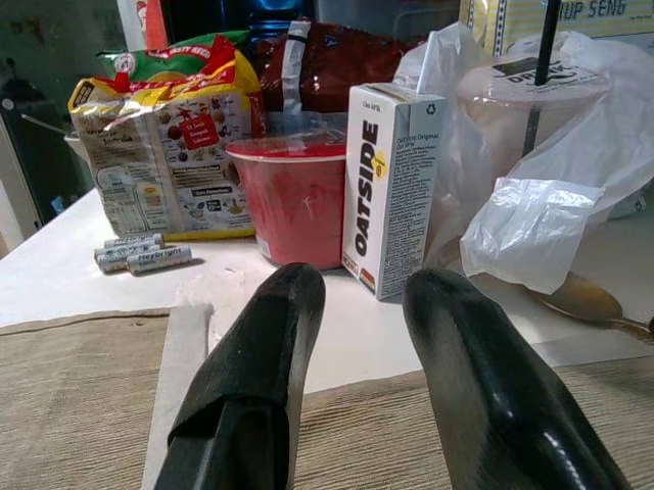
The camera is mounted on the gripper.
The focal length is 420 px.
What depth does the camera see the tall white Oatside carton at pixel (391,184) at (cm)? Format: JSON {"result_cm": 22.3}
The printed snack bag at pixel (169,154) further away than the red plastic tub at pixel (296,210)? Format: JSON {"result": true}
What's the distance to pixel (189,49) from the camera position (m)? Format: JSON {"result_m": 0.416}
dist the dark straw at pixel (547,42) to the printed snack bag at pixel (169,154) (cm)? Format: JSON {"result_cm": 28.0}
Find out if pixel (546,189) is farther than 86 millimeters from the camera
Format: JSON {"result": true}
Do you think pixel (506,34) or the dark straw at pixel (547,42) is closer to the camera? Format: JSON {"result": "dark straw at pixel (547,42)"}
